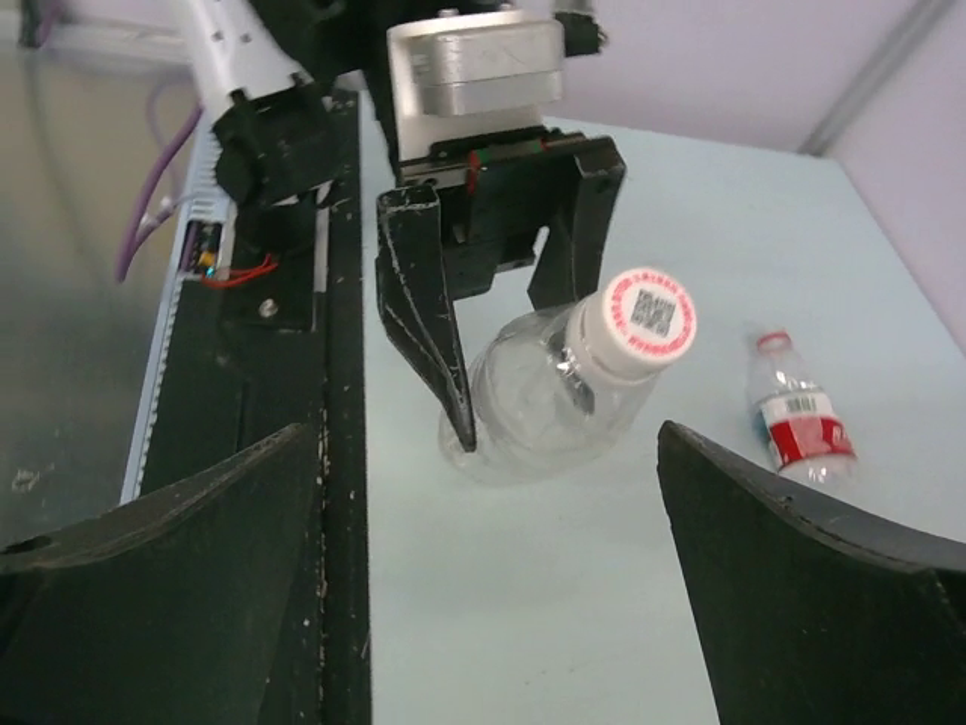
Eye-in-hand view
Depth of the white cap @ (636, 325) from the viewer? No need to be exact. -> Approx. 0.16 meters.
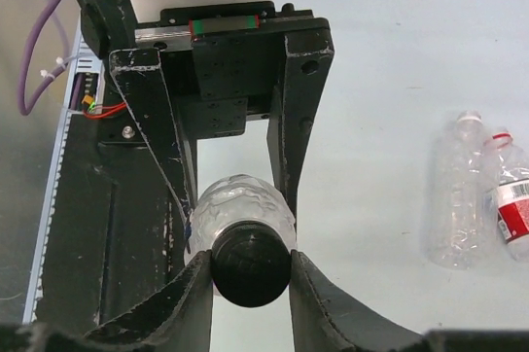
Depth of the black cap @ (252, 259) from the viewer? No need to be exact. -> Approx. 0.14 meters.
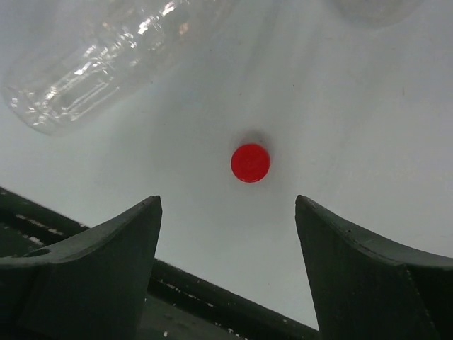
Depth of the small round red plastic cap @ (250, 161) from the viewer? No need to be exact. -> Approx. 0.22 meters.
